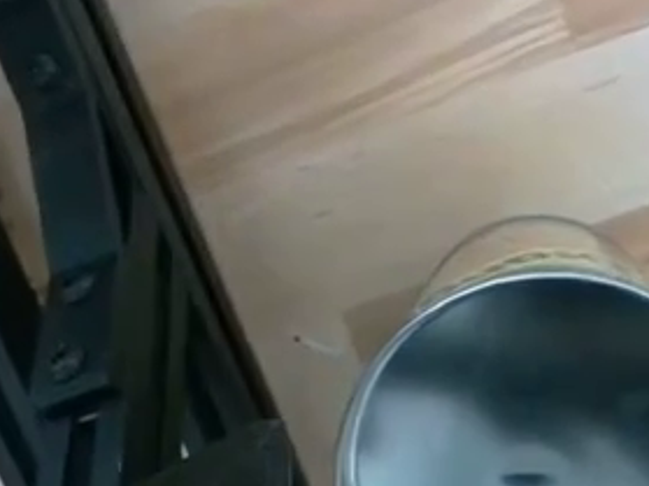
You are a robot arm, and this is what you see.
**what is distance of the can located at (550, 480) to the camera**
0.112 metres

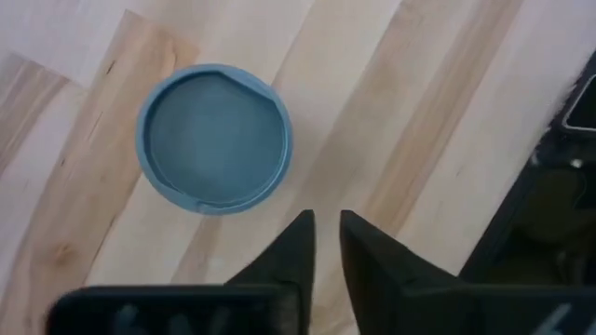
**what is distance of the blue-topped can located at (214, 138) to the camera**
0.133 metres

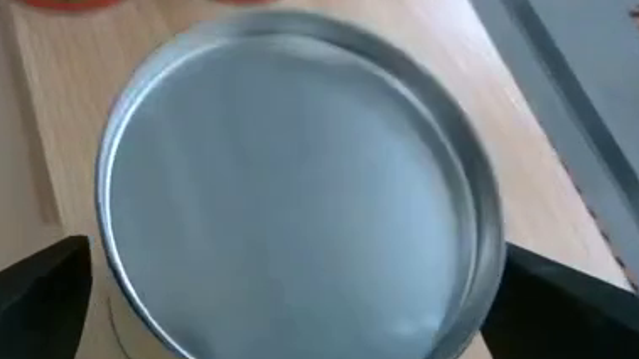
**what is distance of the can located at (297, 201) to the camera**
0.099 metres

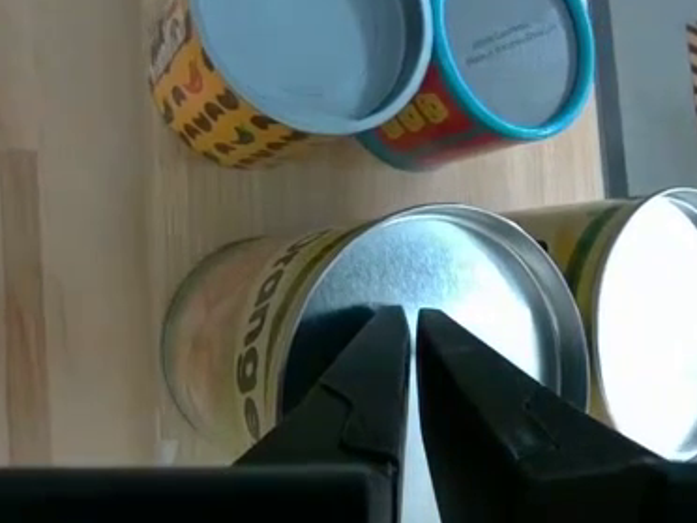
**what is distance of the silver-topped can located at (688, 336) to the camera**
0.145 metres

